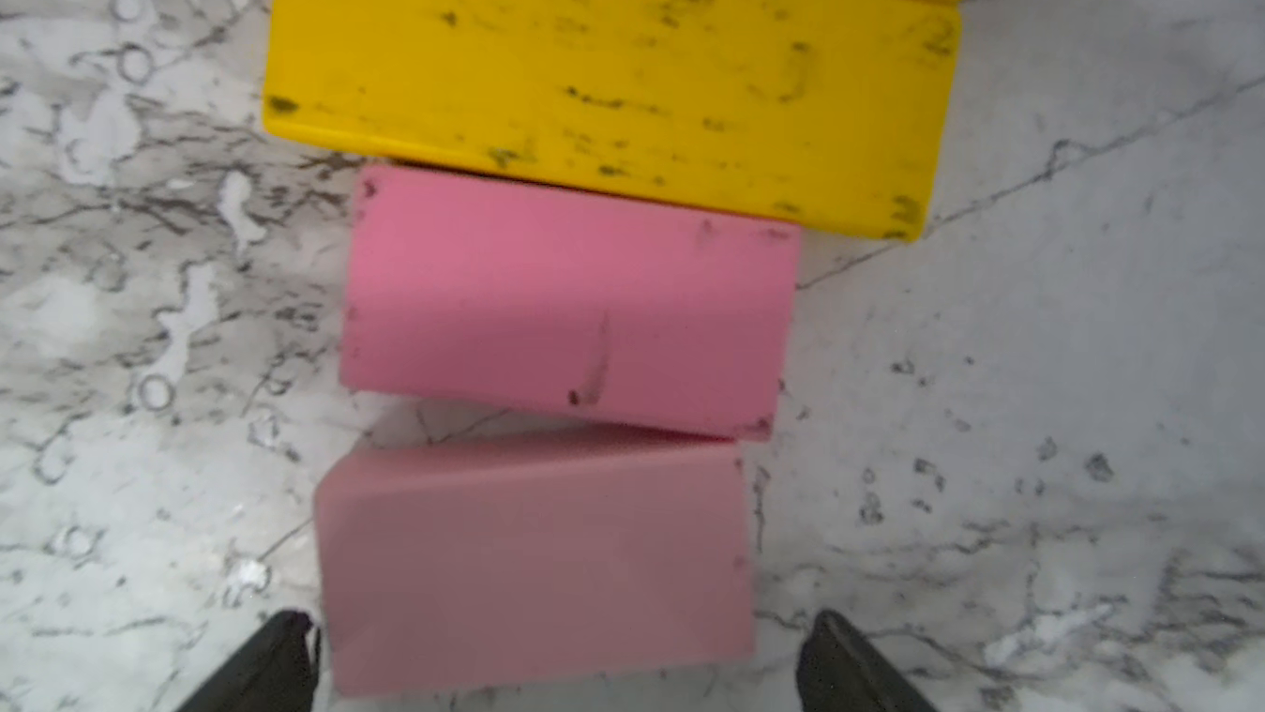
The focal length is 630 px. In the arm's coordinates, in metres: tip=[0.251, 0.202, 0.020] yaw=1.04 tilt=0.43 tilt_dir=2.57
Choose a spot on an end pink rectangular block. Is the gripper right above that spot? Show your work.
End pink rectangular block: pixel (534, 560)
Spot straight below the gripper: (565, 627)
Offset right in the picture: about -0.004 m
Offset up in the picture: about 0.020 m
Picture right, in the arm's axes = (cos(yaw), sin(yaw)) = (cos(1.04), sin(1.04)) = (0.506, 0.862)
Picture up, in the arm's axes = (-sin(yaw), cos(yaw)) = (-0.862, 0.506)
Move = offset right * picture right + offset up * picture up = -0.004 * (0.506, 0.862) + 0.020 * (-0.862, 0.506) = (-0.019, 0.007) m
New position = tip + move = (0.251, 0.202) + (-0.019, 0.007) = (0.232, 0.209) m
Distance to move = sqrt((-0.019)^2 + 0.007^2) = 0.02025 m
Lined up (within 0.02 m)? 0.02025 >= 0.02, so no
